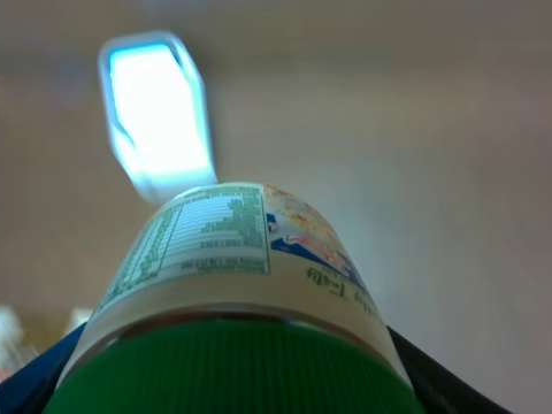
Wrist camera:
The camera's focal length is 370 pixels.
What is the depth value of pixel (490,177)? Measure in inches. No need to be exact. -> 16 inches
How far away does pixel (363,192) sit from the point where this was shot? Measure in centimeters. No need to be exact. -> 42 centimeters
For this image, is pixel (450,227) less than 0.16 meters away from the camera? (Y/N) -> N
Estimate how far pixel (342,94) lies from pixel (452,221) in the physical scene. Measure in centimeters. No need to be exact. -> 18 centimeters
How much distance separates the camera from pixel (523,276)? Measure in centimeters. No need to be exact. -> 38 centimeters
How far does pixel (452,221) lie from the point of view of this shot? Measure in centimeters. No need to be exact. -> 40 centimeters
